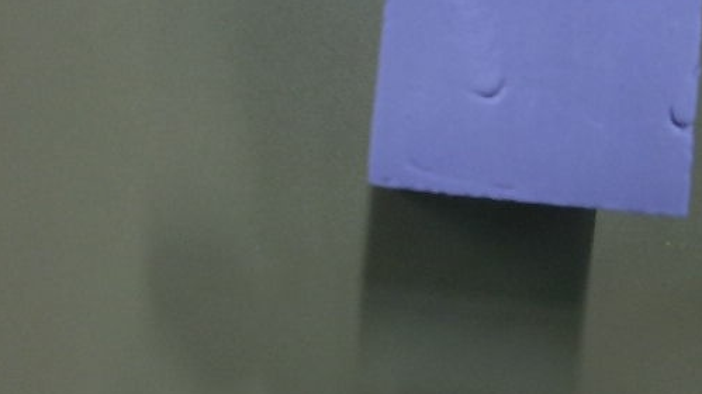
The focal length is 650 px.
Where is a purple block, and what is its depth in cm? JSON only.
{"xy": [540, 65], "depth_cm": 12.3}
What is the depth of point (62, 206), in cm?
18.2
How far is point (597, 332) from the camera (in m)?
0.182
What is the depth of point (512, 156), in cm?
12.3
